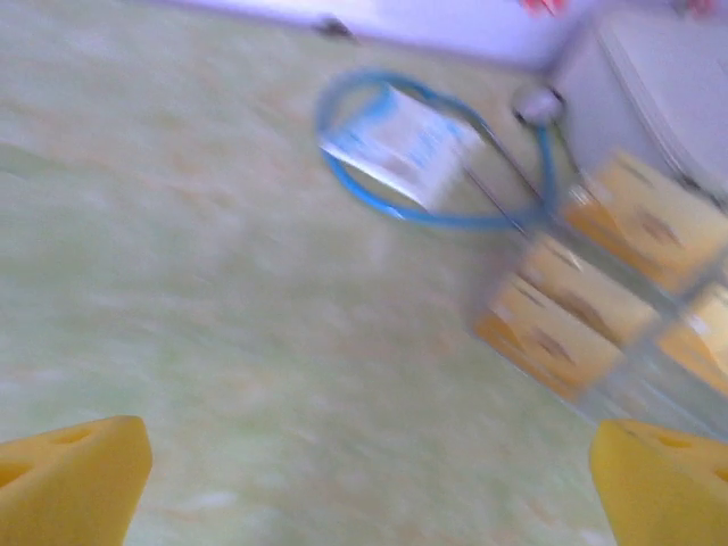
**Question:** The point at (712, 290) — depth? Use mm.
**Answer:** 275 mm.

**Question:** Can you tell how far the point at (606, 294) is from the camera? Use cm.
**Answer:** 29.0 cm.

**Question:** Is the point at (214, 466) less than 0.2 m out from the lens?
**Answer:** No.

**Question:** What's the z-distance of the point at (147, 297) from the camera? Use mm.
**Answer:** 300 mm.

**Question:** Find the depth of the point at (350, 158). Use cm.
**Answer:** 37.2 cm.

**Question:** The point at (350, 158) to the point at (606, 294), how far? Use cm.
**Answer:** 21.8 cm.

